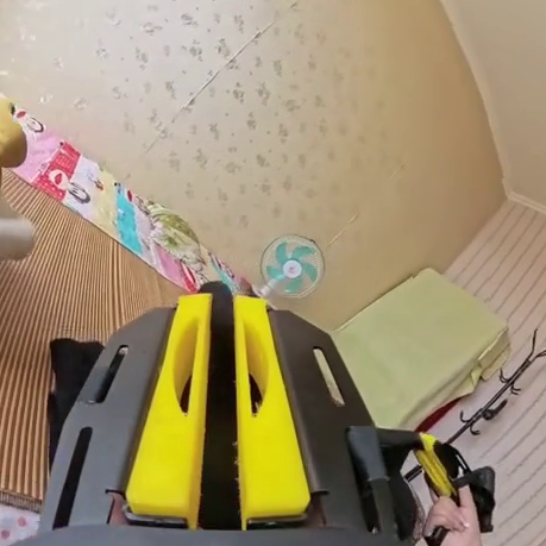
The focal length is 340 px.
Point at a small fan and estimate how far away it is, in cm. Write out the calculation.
Position in the image: (292, 267)
Endpoints: (262, 265), (324, 265)
Span in the image = 324 - 262 = 62 px
Actual span ≈ 36.6 cm
Depth = focal length * actual span / span in the image = 340 * 36.6 / 62 = 200.7 cm
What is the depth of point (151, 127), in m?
1.554
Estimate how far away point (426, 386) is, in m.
2.123
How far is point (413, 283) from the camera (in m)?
2.665
